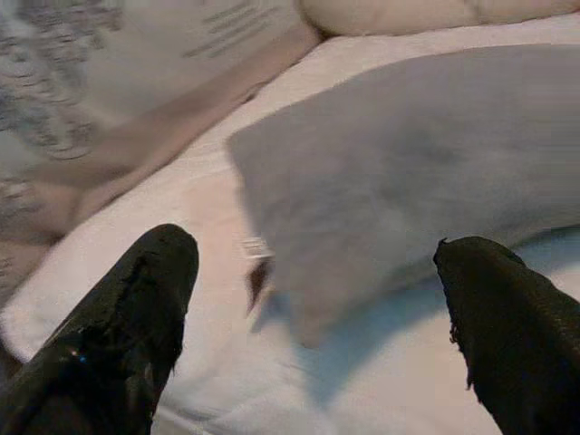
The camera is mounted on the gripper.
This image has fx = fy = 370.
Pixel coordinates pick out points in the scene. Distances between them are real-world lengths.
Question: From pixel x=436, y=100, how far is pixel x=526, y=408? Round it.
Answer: 9 in

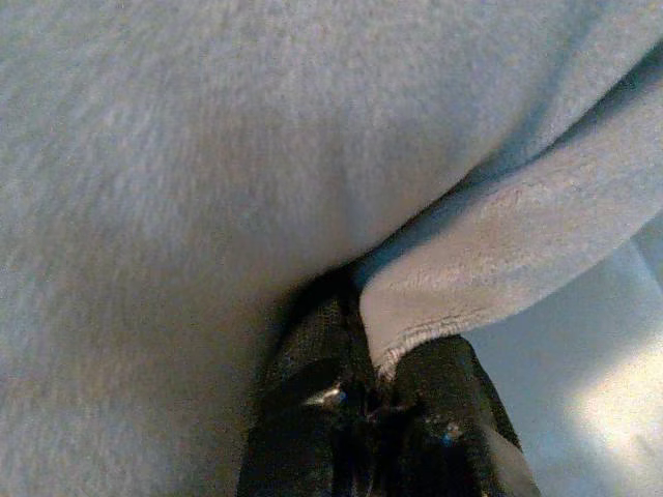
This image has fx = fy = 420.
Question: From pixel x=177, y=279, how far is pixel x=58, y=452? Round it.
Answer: 1 in

